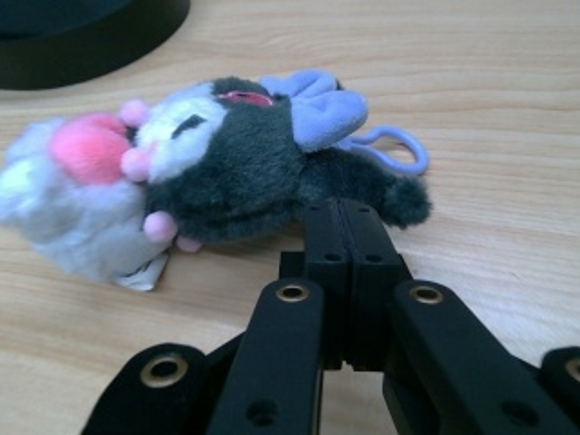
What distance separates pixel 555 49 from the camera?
198 millimetres

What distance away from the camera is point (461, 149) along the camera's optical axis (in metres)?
0.17

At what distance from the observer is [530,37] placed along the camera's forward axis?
0.678ft

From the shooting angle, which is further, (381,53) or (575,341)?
(381,53)

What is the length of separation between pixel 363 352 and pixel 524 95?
0.538ft

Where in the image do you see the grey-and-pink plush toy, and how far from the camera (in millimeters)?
[191, 178], 117 millimeters

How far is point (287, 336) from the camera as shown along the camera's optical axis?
0.199 ft

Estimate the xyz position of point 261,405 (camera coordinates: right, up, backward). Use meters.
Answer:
(-0.003, -0.023, -0.049)

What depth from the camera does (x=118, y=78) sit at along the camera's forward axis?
9.16 inches

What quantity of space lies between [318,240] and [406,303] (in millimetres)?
23

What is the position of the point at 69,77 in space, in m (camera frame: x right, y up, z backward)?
(-0.127, 0.081, -0.231)

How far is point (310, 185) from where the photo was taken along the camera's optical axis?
0.378 ft

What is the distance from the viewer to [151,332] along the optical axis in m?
0.14

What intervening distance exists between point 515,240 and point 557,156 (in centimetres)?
4.8

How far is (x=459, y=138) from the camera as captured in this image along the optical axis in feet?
0.56

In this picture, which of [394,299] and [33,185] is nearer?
[394,299]

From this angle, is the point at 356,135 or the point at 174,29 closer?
the point at 356,135

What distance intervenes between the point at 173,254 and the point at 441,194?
108mm
